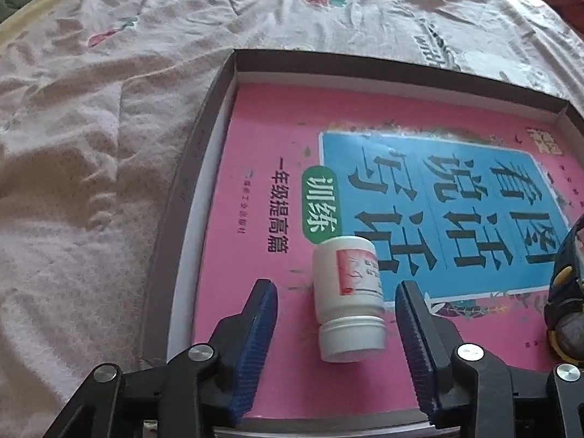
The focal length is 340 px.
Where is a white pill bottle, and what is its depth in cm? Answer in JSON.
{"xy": [349, 297], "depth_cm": 11.8}
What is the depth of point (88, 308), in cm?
11.5
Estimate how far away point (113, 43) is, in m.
0.232
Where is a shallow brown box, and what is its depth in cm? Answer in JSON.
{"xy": [215, 96], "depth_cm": 18.1}
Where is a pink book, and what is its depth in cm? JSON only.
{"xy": [268, 166], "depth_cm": 18.4}
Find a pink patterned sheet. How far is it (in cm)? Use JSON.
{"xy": [73, 133], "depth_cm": 16.2}
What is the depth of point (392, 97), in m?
0.243
